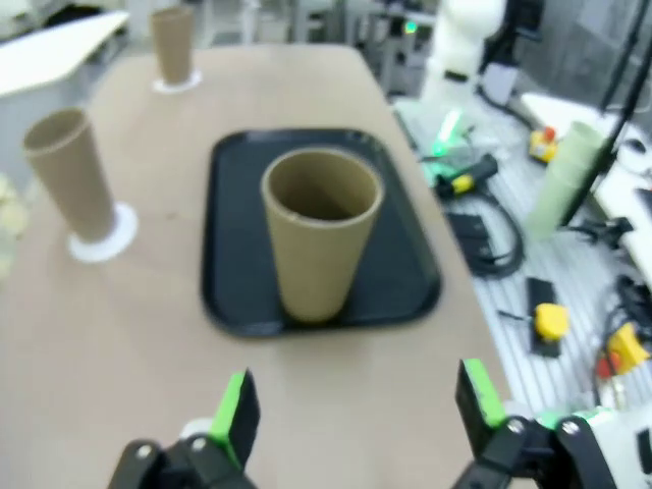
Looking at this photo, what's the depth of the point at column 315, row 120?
60 centimetres.
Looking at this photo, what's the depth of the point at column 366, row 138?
56 centimetres.
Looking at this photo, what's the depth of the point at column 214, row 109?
60 centimetres.
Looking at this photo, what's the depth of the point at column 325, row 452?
29 centimetres.
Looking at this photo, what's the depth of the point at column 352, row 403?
32 centimetres.
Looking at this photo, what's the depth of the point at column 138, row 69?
71 centimetres.
